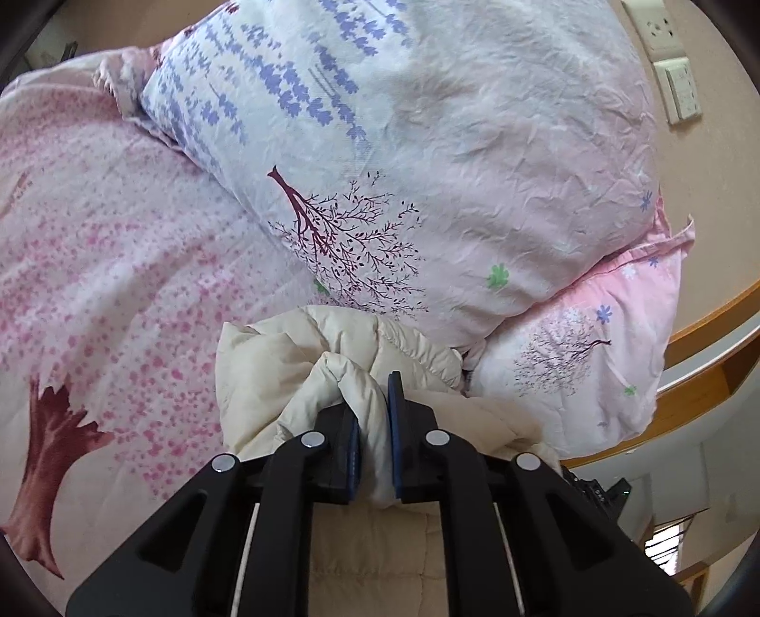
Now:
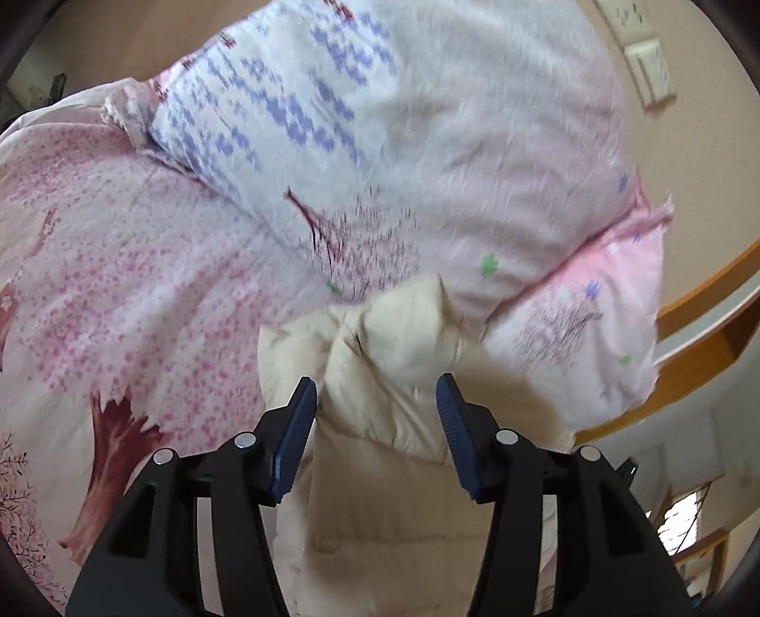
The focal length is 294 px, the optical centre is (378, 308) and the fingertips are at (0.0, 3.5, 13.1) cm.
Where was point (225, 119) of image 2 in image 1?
[214, 86]
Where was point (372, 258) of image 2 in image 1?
[364, 255]
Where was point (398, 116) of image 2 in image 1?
[408, 93]
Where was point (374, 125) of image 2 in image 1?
[379, 100]
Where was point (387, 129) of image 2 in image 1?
[393, 106]
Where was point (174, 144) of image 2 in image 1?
[161, 112]
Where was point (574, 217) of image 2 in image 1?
[594, 232]
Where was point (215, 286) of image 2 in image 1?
[181, 270]
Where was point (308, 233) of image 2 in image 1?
[292, 220]
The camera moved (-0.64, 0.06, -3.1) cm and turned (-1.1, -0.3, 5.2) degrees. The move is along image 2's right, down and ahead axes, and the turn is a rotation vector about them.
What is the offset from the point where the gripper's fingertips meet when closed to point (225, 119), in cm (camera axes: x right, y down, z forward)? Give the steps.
Same point in image 1: (214, 86)
Lens distortion: too large to triangulate
Estimated depth ≈ 14.3 cm
Right of the camera ≈ -10.0 cm
Down from the camera ≈ -12.4 cm
Offset = (right, down, depth) − fingertips = (-10.0, -12.4, 14.3) − (0.0, 3.5, 13.1) = (-10.0, -15.9, 1.2) cm
Between the fingers? no
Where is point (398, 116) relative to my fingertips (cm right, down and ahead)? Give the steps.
Same point in image 1: (408, 93)
Lens distortion: too large to triangulate
Estimated depth ≈ 15.7 cm
Right of the camera ≈ 1.3 cm
Down from the camera ≈ -12.3 cm
Offset = (right, down, depth) − fingertips = (1.3, -12.3, 15.7) − (0.0, 3.5, 13.1) = (1.3, -15.8, 2.6) cm
Between the fingers? no
